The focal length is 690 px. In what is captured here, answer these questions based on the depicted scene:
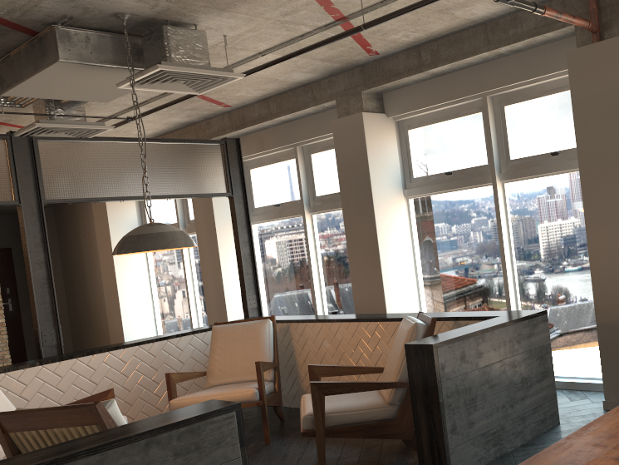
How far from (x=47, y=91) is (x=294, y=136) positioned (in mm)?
2679

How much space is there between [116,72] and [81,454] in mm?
3402

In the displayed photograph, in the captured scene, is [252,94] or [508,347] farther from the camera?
[252,94]

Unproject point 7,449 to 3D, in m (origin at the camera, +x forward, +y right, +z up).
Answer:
(3.63, -1.28, -0.97)

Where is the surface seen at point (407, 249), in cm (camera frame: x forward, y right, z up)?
(689, 95, -16)

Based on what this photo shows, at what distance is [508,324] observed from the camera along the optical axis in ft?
14.3

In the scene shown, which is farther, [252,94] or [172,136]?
[172,136]

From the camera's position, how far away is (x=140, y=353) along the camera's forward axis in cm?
667

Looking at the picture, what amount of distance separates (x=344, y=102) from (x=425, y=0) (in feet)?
10.0

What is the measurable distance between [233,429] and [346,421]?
4.61 feet

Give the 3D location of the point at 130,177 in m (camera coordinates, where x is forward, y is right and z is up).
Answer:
(7.58, -1.65, 0.53)

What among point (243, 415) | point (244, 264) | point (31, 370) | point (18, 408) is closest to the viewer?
point (18, 408)

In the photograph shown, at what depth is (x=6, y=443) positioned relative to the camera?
11.9 feet

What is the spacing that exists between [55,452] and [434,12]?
381cm

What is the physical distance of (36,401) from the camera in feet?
20.3

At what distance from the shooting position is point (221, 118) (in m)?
8.73

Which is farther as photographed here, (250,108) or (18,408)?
(250,108)

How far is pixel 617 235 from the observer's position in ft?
14.9

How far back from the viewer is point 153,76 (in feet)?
17.0

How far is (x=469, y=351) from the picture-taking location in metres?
4.11

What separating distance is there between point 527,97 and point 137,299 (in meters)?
7.31

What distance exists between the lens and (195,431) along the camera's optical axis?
3.10 metres

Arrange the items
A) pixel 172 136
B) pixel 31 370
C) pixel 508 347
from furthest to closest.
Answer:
pixel 172 136 > pixel 31 370 > pixel 508 347
